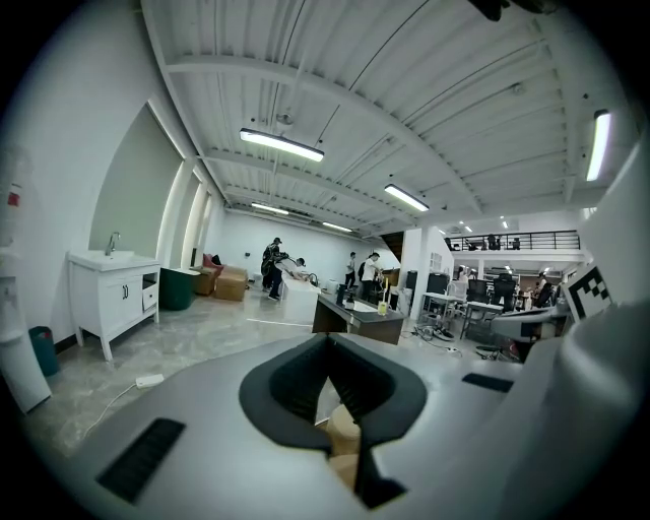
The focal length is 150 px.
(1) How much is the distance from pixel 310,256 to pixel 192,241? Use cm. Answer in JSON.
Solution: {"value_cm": 331.7}
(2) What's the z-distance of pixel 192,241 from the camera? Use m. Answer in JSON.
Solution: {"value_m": 2.941}
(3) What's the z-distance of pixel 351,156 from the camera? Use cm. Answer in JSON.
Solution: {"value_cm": 222.4}
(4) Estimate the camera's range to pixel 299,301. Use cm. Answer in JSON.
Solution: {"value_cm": 265.0}
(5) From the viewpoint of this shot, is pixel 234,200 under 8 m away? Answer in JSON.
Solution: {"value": true}
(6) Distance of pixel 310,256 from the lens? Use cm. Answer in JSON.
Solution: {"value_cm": 494.2}
